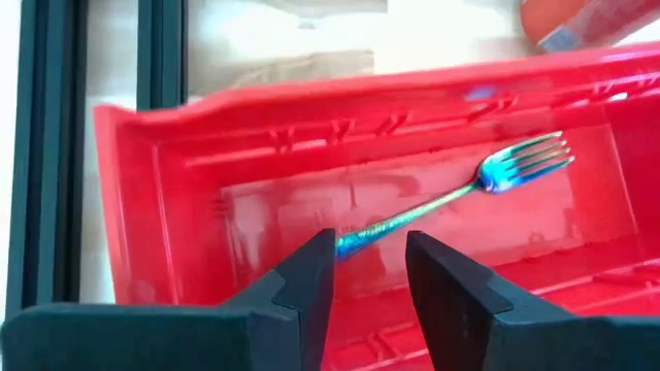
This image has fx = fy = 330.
How far is it from the fingertips to the teal-blue fork at (454,191), in cm? No need to be exact. Say it as you would aloud.

Twelve centimetres.

